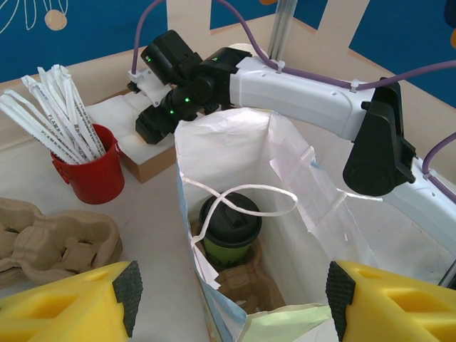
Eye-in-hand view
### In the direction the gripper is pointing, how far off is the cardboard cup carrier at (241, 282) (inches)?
9.2 inches

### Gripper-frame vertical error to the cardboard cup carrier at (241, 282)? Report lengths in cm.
25.8 centimetres down

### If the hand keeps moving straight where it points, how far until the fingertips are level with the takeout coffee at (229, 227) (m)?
0.234 metres

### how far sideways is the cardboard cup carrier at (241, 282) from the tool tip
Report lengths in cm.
1.7 centimetres to the right

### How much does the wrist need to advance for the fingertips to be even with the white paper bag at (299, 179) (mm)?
200 millimetres

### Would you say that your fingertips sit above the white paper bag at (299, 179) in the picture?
no

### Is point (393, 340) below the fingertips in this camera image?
yes

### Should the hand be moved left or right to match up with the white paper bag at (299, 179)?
right

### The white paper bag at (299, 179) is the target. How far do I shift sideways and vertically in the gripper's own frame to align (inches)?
2.9 inches to the right, 2.7 inches down

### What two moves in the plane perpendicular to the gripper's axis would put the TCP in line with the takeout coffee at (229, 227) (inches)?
0.1 inches to the left, 6.2 inches down

